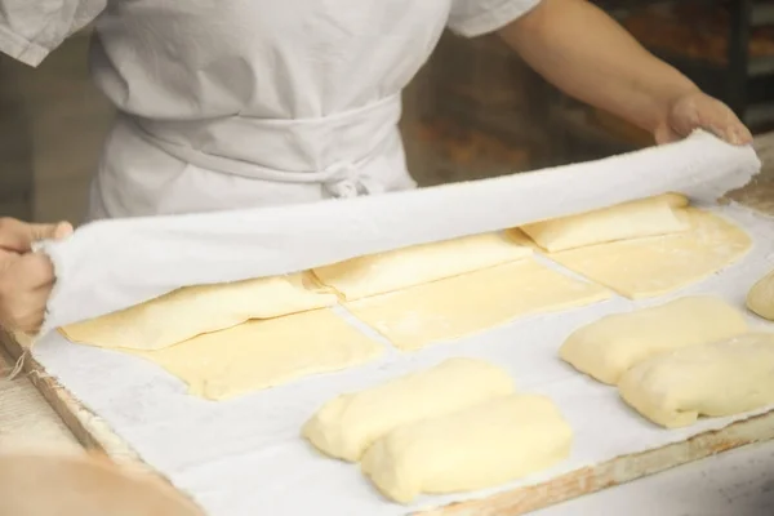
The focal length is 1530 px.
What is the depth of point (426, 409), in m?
1.249
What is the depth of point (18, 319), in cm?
133.0
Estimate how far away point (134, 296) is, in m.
1.366
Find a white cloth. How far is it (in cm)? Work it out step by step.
Pixel: (363, 225)
Endpoints: (58, 276), (755, 158)
Size in pixels = √((755 − 58)² + (276 − 158)²) = 707 px
Real size ≈ 66.0 cm
Distance = focal length × real size / size in pixels = 1530 × 66.0 / 707 = 142.8 cm
